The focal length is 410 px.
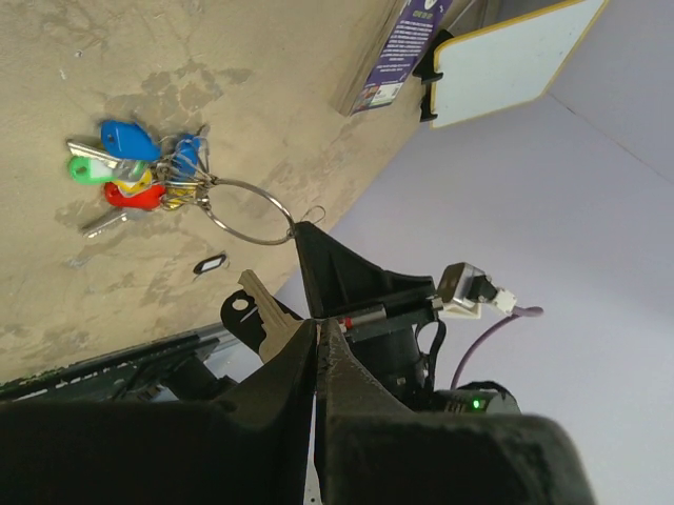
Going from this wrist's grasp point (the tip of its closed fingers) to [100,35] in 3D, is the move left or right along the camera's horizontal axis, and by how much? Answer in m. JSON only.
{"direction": "left", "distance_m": 0.115}

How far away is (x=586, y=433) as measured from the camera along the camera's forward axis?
775 mm

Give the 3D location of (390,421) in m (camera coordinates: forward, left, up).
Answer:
(0.032, -0.004, -0.013)

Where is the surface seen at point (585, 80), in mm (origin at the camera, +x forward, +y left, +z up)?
(701, -420, 304)

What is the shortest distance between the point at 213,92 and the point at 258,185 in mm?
167

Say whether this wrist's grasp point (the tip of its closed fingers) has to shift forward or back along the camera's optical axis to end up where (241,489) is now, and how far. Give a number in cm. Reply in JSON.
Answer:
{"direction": "back", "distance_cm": 10.7}

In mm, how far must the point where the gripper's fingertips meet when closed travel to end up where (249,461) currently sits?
105

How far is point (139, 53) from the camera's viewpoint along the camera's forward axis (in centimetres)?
22.9

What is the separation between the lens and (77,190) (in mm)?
265

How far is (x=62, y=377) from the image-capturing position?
419 millimetres

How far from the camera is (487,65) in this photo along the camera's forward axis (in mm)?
578

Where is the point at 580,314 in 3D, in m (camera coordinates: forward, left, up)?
(0.781, -0.459, -0.111)

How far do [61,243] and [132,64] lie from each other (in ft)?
0.459

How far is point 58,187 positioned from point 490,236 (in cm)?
73.9

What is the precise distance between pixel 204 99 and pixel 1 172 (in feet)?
0.439

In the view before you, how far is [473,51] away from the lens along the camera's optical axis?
529 mm

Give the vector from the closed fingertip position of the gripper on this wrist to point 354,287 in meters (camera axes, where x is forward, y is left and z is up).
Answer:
(0.186, -0.018, -0.001)

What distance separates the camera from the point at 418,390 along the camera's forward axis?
0.329 metres

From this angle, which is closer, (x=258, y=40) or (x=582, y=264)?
(x=258, y=40)

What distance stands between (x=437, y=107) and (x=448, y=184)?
0.631 feet

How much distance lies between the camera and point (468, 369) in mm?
824

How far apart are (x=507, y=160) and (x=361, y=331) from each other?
2.114ft

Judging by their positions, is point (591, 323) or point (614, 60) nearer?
point (614, 60)

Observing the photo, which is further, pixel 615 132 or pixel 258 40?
pixel 615 132

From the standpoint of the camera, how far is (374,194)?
0.870 m

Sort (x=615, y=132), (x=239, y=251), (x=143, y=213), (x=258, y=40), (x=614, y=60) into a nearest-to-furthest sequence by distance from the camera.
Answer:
(x=258, y=40)
(x=143, y=213)
(x=239, y=251)
(x=614, y=60)
(x=615, y=132)

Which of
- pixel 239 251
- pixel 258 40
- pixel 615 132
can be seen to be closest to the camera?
pixel 258 40
